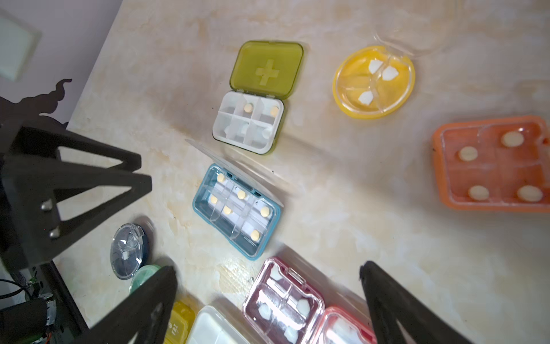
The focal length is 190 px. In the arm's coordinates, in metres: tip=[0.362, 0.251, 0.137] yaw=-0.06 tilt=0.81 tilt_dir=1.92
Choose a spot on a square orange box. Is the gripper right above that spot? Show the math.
Square orange box: pixel (491, 163)
Going straight down, the gripper lands at: (315, 248)
Error right in the picture ~ 0.148 m
Error up in the picture ~ 0.070 m
Picture right, in the arm's axes = (cos(yaw), sin(yaw)) = (cos(-0.06), sin(-0.06)) = (0.998, -0.060)
Picture up, in the arm's axes = (-sin(yaw), cos(yaw)) = (0.060, 0.998)
Move = error right * picture right + error up * picture up = 0.148 * (0.998, -0.060) + 0.070 * (0.060, 0.998) = (0.152, 0.061) m
Goal = tip + move = (0.362, 0.251) + (0.152, 0.061) = (0.514, 0.312) m
Distance to move = sqrt(0.152**2 + 0.061**2) = 0.164 m
Lined up (within 0.02 m)? 0.164 >= 0.02, so no
